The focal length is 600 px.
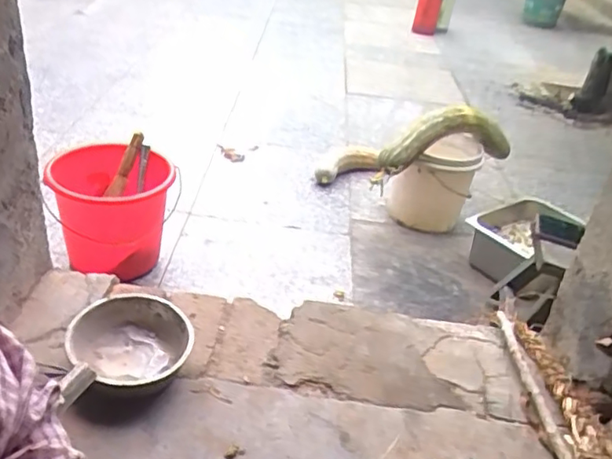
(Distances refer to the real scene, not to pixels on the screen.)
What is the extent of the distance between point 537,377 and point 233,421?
596mm

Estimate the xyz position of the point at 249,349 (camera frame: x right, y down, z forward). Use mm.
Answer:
(-107, 227, 1133)

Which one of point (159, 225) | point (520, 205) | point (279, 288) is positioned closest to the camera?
point (159, 225)

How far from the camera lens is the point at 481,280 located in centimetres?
183.9

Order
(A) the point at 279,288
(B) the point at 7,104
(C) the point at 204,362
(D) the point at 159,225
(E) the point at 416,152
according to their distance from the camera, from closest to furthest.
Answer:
1. (B) the point at 7,104
2. (C) the point at 204,362
3. (D) the point at 159,225
4. (A) the point at 279,288
5. (E) the point at 416,152

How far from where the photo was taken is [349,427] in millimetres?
1009

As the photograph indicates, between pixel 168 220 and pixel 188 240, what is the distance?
89mm

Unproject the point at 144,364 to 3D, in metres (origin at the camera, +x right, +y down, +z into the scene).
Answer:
(-0.294, 0.245, 1.077)

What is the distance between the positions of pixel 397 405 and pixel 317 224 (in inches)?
38.78

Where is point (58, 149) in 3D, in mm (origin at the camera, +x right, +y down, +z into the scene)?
(-901, -291, 2142)

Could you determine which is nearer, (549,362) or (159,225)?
(549,362)

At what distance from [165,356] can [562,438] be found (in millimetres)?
691

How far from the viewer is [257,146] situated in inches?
97.67

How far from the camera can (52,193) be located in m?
1.395

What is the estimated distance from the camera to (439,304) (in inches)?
65.46

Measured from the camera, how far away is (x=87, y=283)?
1219mm

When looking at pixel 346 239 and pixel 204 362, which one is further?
pixel 346 239

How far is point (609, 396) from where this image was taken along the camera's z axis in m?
1.048

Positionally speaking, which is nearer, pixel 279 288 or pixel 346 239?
pixel 279 288

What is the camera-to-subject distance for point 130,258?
1505mm

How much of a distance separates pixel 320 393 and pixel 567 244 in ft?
2.355

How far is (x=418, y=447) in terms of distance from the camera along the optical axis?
991mm

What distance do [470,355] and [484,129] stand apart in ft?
3.524
